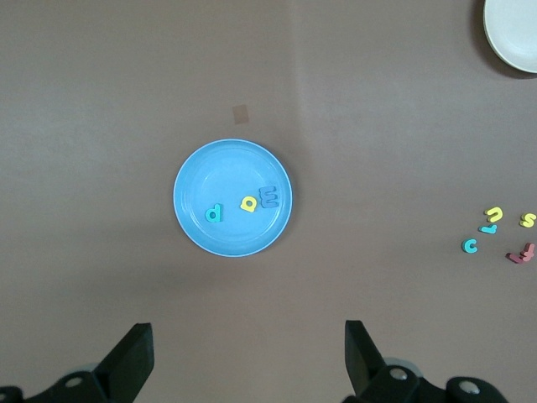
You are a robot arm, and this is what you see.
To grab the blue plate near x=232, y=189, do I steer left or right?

left

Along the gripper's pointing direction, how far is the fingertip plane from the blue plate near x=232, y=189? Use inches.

15.8 in

